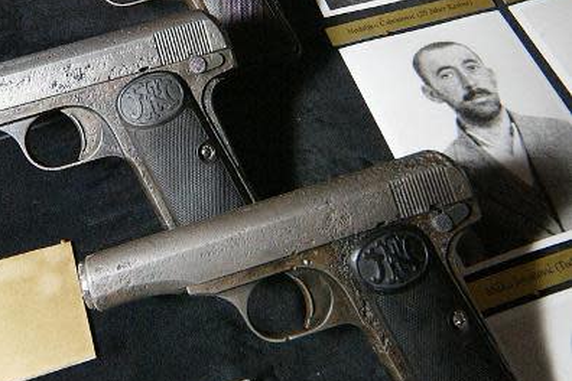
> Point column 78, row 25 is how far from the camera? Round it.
46 centimeters
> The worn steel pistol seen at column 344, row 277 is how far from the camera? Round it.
35 centimeters
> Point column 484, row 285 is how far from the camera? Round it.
40 centimeters
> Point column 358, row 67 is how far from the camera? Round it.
45 centimeters
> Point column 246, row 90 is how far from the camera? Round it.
44 centimeters
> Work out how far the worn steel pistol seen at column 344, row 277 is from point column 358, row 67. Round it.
13 centimeters
